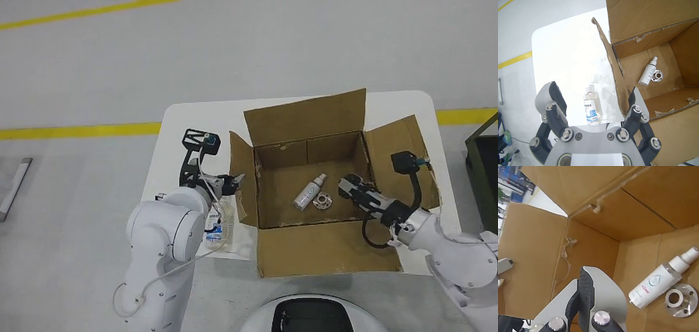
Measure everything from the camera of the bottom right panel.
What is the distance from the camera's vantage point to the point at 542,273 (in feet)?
1.07

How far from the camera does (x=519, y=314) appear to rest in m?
0.29

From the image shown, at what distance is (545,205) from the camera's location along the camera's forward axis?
3.66m

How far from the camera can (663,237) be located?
349 mm

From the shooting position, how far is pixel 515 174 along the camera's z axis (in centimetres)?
503.7

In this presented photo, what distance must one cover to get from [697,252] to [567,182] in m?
0.23

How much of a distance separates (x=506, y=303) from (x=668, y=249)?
33.0 centimetres

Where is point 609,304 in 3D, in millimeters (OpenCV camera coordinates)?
(6, 34, 96)

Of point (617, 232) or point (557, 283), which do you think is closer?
point (557, 283)

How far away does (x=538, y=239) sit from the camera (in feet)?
1.09

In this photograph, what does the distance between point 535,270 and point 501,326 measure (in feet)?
6.32

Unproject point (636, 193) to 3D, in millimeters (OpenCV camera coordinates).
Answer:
(52, -77, 257)

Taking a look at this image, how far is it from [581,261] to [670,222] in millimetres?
188

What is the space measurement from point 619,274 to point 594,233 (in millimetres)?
115

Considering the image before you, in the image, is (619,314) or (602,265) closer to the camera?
(619,314)

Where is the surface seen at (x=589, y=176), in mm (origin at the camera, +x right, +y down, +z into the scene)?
(-16, -104, 259)

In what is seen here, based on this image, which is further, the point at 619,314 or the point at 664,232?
the point at 664,232

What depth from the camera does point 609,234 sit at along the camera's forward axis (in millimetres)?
405

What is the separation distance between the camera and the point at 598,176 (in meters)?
0.25

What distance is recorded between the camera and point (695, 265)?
276mm

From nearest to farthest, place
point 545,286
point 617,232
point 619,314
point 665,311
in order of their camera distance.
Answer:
point 619,314 < point 665,311 < point 545,286 < point 617,232

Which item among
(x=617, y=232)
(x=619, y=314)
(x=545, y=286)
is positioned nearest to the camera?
(x=619, y=314)

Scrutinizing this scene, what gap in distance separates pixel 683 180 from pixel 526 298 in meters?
0.32
